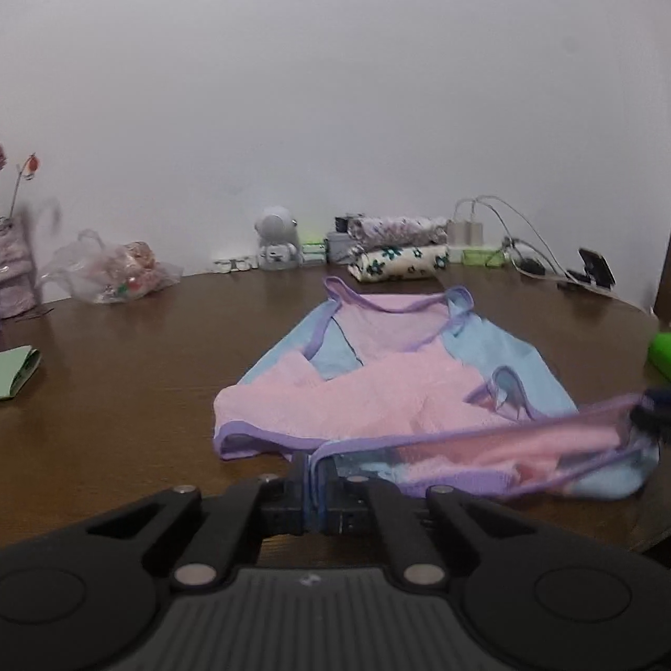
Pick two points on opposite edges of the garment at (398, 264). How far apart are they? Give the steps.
Physical size ≈ 5.4 cm
Edge pixels: (397, 246), (399, 279)
Size in pixels = √((399 − 397)² + (279 − 246)²) = 33 px
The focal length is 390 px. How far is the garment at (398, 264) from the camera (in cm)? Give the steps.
Distance = focal length × physical size / size in pixels = 390 × 5.4 / 33 = 63.8 cm
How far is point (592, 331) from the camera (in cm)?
38.6
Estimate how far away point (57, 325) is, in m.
0.59
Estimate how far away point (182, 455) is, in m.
0.25
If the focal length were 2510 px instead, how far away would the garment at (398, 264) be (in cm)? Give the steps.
Distance = focal length × physical size / size in pixels = 2510 × 5.4 / 33 = 410.7 cm
